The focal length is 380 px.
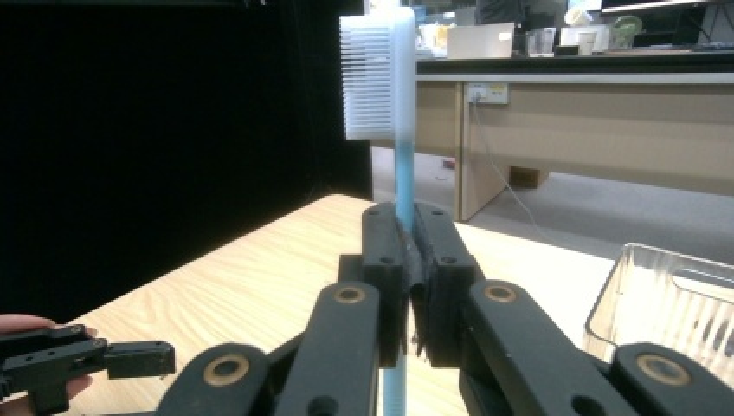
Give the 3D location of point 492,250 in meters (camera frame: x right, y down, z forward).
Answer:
(0.155, 0.050, 0.459)

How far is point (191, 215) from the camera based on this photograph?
1309mm

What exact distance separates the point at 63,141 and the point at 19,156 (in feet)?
0.32

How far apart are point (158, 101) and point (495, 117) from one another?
1272 mm

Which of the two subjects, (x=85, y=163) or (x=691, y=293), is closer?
(x=691, y=293)

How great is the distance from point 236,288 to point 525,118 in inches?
56.16

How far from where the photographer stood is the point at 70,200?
1020 mm

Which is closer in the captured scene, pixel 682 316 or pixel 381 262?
pixel 381 262

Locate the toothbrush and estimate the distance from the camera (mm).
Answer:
(390,96), 92 mm

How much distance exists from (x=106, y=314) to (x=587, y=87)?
153.2 centimetres

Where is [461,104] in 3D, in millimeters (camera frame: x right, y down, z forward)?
(418, -458, 1642)

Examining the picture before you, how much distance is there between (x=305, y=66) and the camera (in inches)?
55.21

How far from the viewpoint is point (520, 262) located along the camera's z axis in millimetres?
432

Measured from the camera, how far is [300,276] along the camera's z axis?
44.6cm

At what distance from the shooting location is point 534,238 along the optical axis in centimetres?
172.6

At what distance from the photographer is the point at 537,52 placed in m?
1.76

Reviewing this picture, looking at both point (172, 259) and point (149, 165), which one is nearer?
point (149, 165)

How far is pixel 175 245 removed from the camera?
129.0 centimetres
